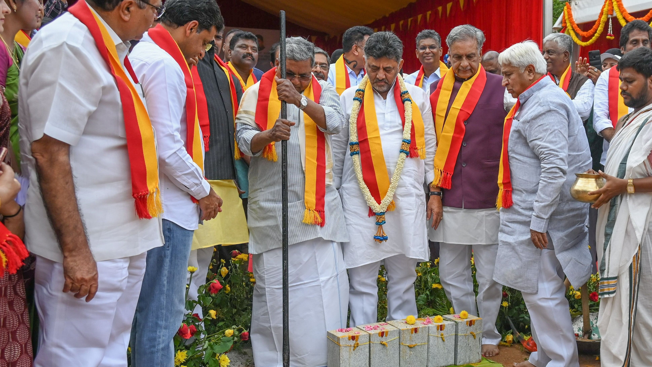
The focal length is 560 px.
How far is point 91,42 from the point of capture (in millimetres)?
1897

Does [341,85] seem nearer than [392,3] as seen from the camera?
Yes

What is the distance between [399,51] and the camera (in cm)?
370

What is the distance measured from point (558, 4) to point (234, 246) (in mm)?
5407

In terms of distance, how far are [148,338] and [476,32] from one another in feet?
9.73

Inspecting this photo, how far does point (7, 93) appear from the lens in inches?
81.9

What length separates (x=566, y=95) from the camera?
3400 mm

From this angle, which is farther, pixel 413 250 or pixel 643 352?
pixel 413 250

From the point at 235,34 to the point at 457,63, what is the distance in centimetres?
253

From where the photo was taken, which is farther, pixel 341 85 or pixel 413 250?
pixel 341 85

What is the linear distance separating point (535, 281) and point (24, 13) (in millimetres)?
2998

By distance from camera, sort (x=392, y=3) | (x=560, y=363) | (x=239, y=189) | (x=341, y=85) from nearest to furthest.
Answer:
(x=560, y=363), (x=239, y=189), (x=341, y=85), (x=392, y=3)

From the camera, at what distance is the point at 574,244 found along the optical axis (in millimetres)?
3369

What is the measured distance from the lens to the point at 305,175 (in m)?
3.46

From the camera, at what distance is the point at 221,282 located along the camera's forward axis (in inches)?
170

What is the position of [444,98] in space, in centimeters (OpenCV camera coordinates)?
(85, -61, 403)

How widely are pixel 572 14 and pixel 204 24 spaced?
6319mm

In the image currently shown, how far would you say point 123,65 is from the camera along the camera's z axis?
6.93 feet

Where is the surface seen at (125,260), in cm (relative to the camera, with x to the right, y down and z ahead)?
(-72, 28, 203)

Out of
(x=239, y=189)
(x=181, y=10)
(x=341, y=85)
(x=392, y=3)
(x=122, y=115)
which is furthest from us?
(x=392, y=3)

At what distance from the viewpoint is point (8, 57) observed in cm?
212

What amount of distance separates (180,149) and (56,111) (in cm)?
73

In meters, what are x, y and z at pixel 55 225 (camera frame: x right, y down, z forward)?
(-0.87, 0.13, 1.81)
